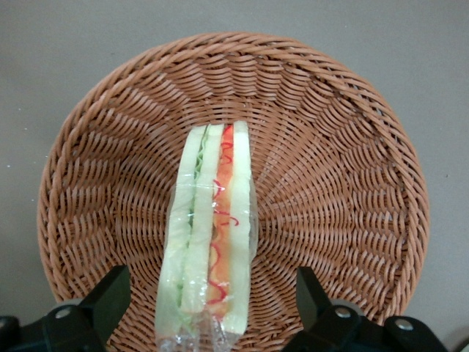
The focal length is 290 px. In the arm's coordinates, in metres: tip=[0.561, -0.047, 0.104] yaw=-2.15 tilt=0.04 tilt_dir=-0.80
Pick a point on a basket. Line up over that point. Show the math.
Basket: at (342, 199)
Spot straight below the gripper: (215, 270)
Gap right in the picture ~ 0.108 m
Gap up in the picture ~ 0.022 m
Picture right, in the arm's axes = (cos(yaw), sin(yaw)) = (cos(-2.15), sin(-2.15)) = (-0.547, -0.837)
Picture up, in the arm's axes = (-sin(yaw), cos(yaw)) = (0.837, -0.547)
Move = gap right * picture right + gap up * picture up = 0.108 * (-0.547, -0.837) + 0.022 * (0.837, -0.547) = (-0.041, -0.102) m
Target = tip + move = (0.561, -0.047) + (-0.041, -0.102) = (0.520, -0.149) m
Length of the move = sqrt((-0.041)**2 + (-0.102)**2) = 0.110 m
Lined up before moving (within 0.02 m)? 0.110 >= 0.02, so no
